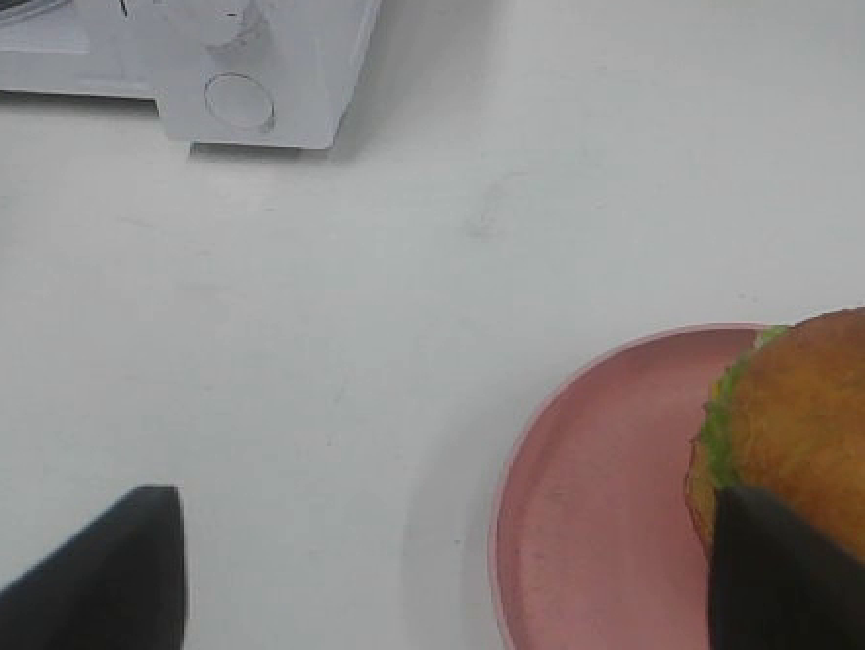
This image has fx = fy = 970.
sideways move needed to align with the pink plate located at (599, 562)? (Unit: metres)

right 0.061 metres

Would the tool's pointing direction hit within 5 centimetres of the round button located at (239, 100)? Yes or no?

no

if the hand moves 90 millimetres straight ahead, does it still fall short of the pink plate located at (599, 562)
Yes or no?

yes

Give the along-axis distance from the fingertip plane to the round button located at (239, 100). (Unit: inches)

about 16.4 inches

